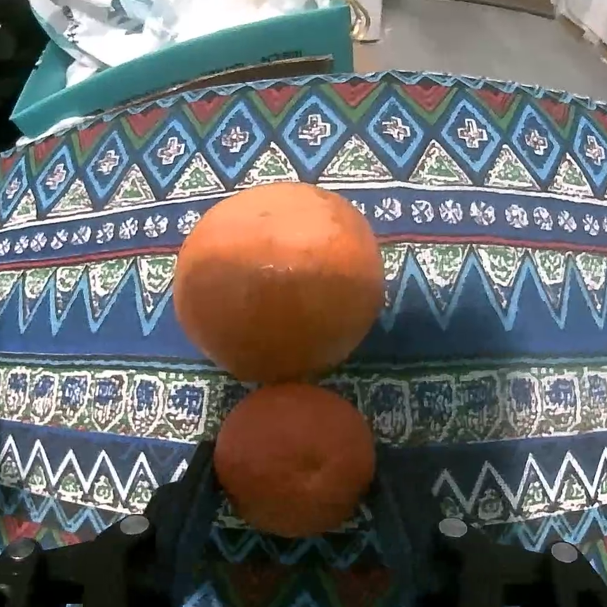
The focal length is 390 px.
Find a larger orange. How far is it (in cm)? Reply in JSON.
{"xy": [277, 281], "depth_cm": 9.7}
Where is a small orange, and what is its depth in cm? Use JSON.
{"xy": [296, 457], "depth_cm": 9.2}
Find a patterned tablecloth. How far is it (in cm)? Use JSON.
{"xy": [499, 300], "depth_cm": 13.9}
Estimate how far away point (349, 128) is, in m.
0.153
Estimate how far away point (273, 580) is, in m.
0.121
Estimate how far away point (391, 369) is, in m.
0.139
